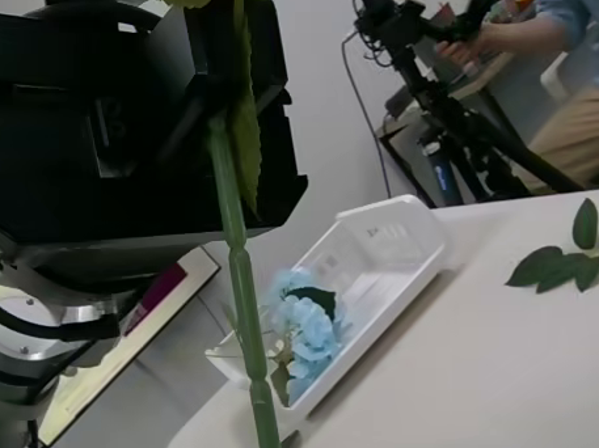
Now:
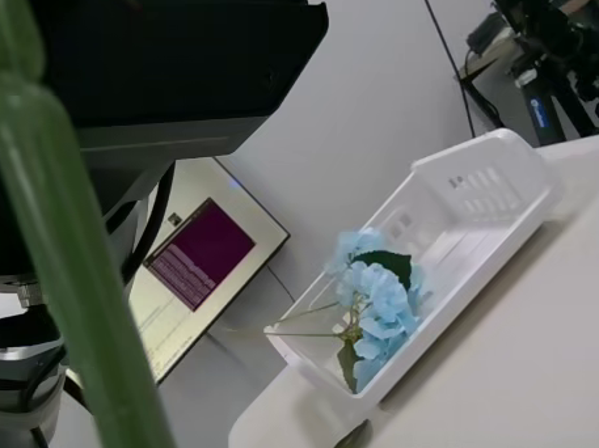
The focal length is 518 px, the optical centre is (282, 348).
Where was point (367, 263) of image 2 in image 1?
[299, 297]
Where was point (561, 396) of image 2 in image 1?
[447, 403]
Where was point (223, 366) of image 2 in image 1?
[150, 392]
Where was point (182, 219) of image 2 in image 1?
hidden
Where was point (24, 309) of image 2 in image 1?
[97, 317]
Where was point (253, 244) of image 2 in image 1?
[185, 274]
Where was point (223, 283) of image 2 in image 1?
[154, 311]
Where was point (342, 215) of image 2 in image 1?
[271, 251]
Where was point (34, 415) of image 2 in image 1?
[35, 409]
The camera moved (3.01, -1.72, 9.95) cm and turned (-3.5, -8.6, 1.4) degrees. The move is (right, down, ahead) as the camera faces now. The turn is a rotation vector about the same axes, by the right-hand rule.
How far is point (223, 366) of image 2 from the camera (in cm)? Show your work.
Same point in image 1: (150, 392)
Lens distortion: small
Without the rotation = (150, 392) rotated by (3.5, 8.6, -1.4) degrees = (231, 362)
Shift in x = 231 - 223 = 8 px, too small to triangulate
Depth by eye ≈ 240.4 cm
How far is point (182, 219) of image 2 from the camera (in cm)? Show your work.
Same point in image 1: hidden, so can't triangulate
Depth by eye ≈ 204.9 cm
